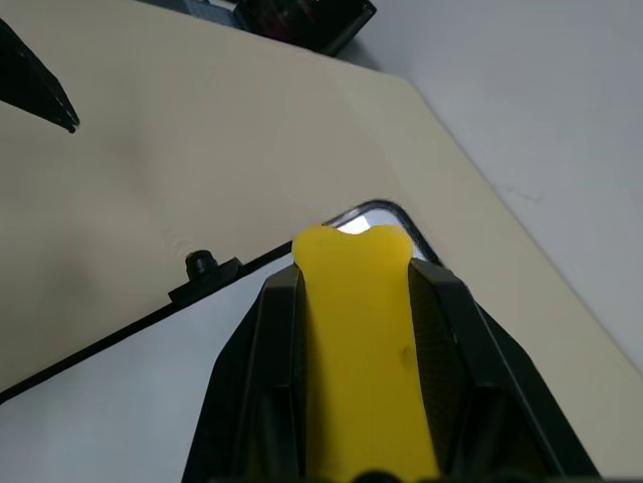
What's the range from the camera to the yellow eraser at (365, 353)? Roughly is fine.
9 centimeters
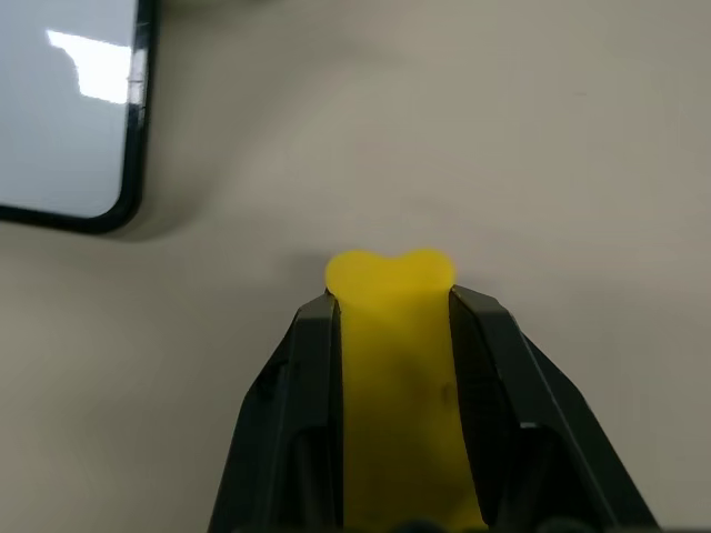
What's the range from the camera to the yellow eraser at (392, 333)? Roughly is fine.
9 centimeters
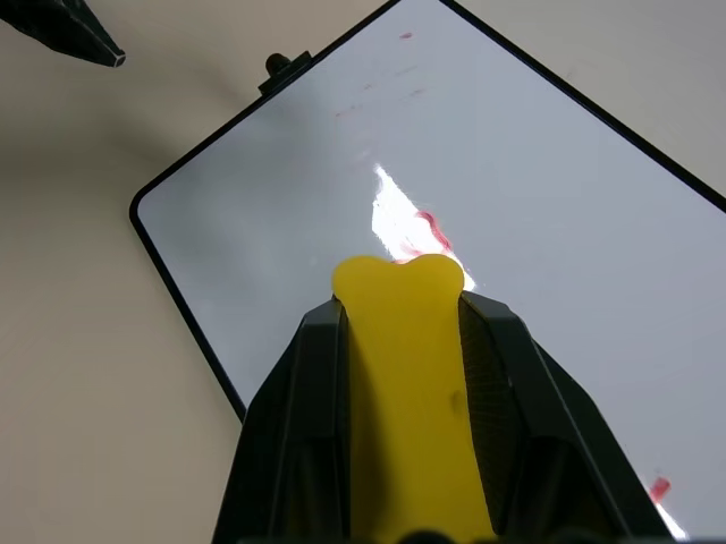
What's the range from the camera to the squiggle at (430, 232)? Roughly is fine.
16 centimeters
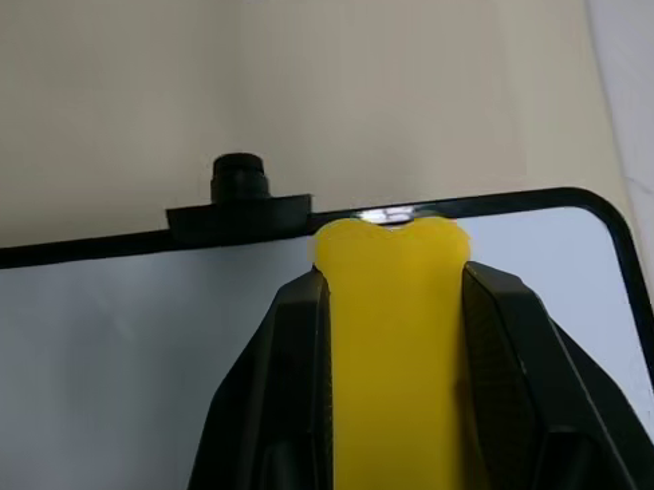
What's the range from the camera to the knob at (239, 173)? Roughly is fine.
11 centimeters
